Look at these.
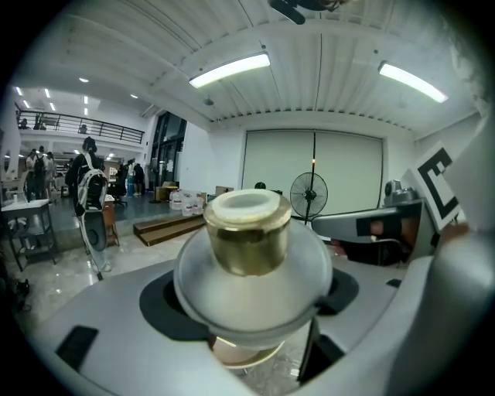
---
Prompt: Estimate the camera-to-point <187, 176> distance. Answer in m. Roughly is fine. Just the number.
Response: 3.6

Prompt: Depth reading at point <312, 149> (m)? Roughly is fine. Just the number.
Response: 2.4

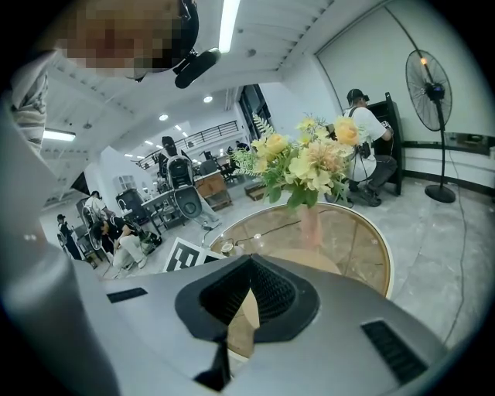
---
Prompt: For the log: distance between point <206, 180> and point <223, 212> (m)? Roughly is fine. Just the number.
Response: 0.7

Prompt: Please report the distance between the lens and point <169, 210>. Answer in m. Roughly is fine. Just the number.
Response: 2.4

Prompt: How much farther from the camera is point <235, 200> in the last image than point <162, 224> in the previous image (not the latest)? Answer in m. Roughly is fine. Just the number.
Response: 0.7

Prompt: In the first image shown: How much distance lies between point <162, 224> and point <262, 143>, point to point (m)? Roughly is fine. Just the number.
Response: 2.9

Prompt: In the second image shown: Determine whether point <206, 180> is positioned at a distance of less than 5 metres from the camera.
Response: Yes

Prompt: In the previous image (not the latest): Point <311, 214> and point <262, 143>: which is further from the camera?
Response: point <262, 143>

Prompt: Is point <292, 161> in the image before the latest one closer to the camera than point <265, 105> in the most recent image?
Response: Yes

